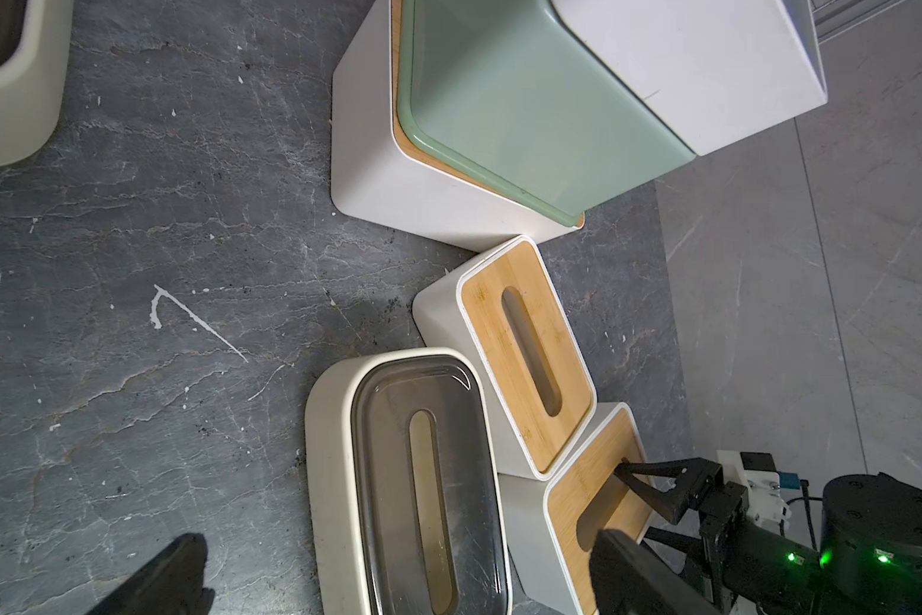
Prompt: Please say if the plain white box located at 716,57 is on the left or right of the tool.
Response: right

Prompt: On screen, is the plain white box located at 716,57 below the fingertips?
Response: no

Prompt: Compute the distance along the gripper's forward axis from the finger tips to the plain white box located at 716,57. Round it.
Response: around 7 inches

